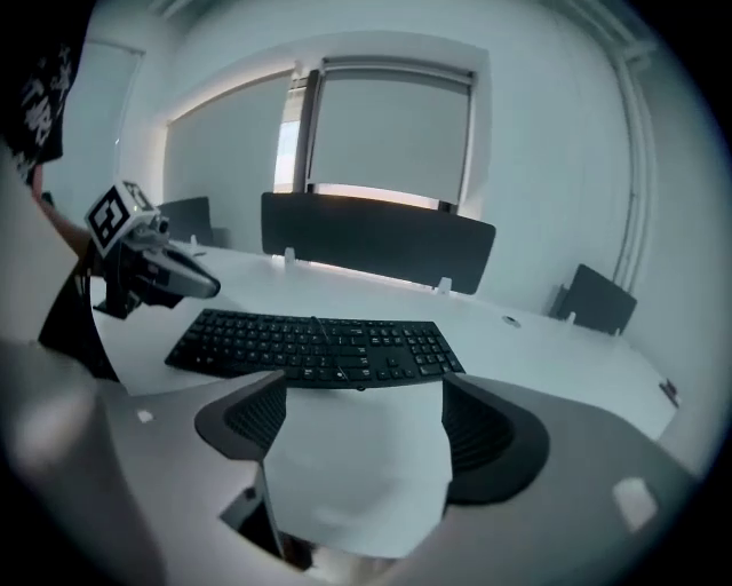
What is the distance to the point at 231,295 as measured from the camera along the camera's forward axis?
34.9 centimetres

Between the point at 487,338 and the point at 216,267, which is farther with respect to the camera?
the point at 216,267

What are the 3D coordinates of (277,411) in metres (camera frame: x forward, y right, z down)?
(0.070, -0.044, 0.060)

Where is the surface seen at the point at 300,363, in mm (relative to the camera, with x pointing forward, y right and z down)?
(209, -85, 95)

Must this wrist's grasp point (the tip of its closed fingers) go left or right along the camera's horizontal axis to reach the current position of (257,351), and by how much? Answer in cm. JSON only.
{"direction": "left", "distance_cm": 14.1}

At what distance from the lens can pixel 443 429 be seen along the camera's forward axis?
164 mm

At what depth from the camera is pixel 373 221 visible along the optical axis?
493 millimetres

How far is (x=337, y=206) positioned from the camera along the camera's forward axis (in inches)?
19.32

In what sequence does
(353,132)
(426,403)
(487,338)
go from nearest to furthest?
1. (426,403)
2. (487,338)
3. (353,132)

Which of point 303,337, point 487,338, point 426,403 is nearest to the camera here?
point 426,403

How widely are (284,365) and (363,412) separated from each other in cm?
11.5

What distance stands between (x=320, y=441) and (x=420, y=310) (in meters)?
0.347

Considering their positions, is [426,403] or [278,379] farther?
[426,403]

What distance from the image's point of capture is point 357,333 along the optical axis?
27.4cm

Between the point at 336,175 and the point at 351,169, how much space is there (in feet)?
0.237

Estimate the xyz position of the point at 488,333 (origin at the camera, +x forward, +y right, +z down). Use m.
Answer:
(0.360, 0.299, 0.104)

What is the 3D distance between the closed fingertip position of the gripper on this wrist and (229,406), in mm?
77

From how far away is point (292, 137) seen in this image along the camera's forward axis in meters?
0.654

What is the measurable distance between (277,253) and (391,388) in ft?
1.940

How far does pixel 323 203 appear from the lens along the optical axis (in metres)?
0.493

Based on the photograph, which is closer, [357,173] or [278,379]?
[278,379]

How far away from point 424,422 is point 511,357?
264 mm

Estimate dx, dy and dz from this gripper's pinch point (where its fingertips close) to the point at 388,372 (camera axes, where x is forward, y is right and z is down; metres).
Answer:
(0.116, 0.038, 0.059)

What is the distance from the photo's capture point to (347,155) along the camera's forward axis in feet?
2.126

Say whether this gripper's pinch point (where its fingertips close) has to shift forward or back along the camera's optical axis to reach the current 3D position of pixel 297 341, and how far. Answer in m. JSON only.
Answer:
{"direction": "forward", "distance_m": 0.134}

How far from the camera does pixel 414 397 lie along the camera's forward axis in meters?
0.204

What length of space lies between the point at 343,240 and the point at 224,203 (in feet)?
2.514
